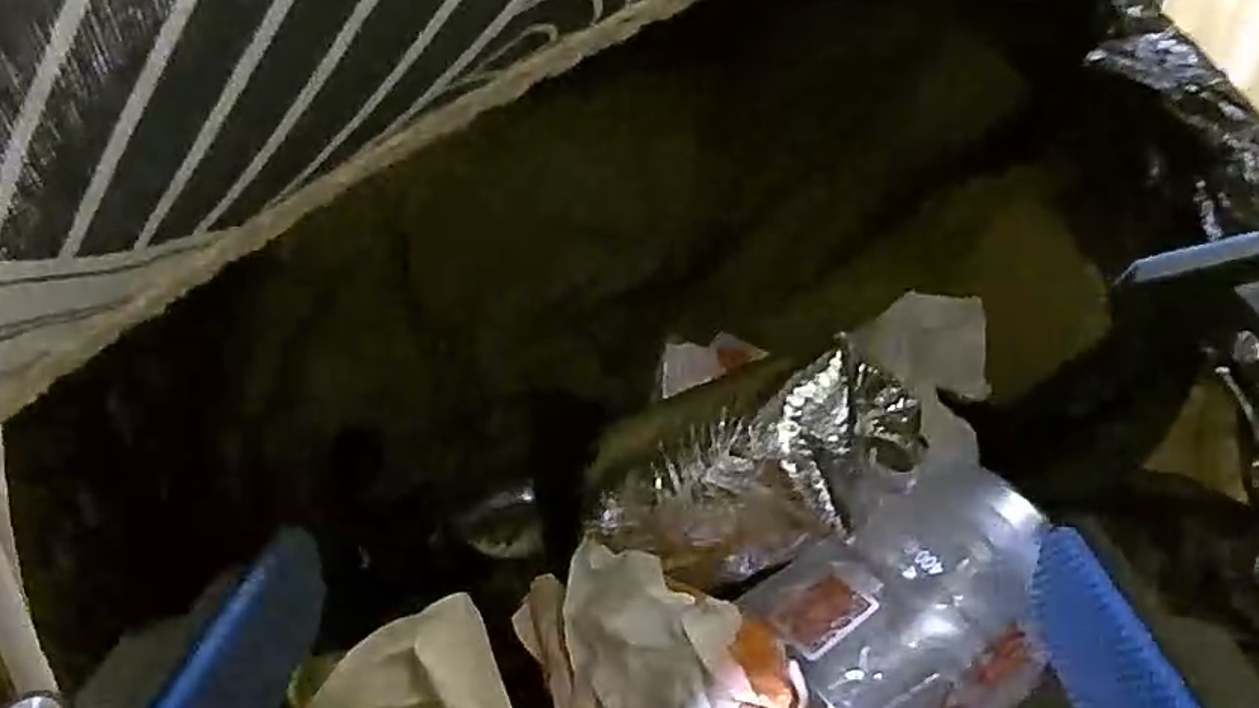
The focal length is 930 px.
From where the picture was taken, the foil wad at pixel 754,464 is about 22 cm away.
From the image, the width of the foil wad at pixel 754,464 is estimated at 4 cm.
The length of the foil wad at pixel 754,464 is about 8 cm.
